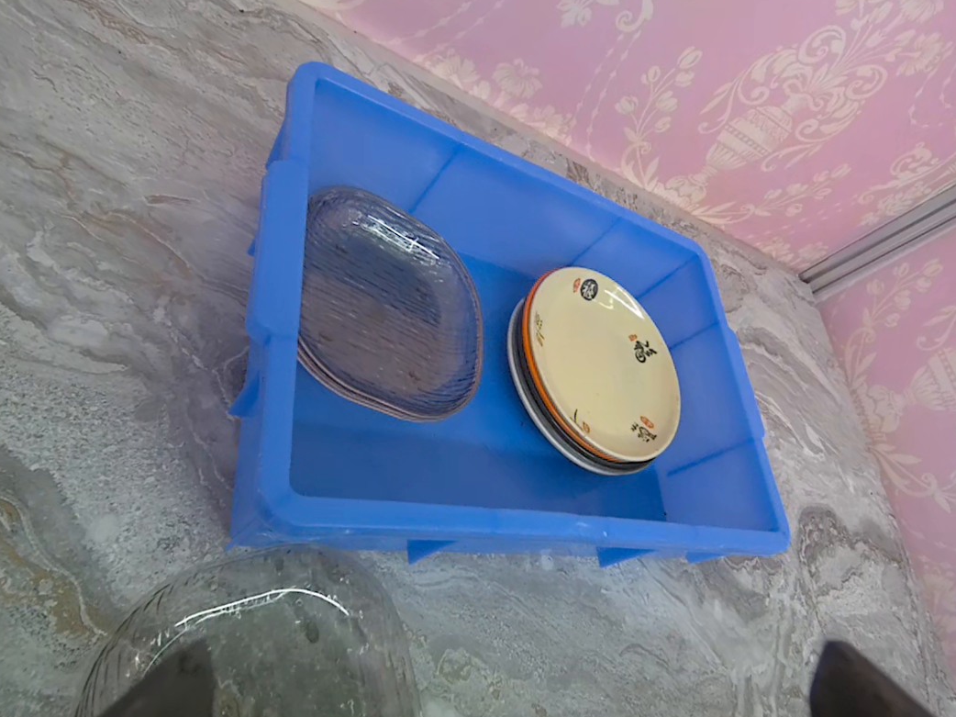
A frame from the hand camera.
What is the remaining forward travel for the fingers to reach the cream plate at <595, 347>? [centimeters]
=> 37.5 centimeters.
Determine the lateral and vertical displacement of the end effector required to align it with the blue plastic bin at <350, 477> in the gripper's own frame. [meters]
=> 0.092 meters to the left, 0.145 meters down.
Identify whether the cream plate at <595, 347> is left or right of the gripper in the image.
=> Right.
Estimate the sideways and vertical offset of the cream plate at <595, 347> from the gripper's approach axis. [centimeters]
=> 6.7 centimeters to the right, 15.2 centimeters down.
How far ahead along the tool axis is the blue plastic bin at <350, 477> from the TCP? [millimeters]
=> 217 millimeters.
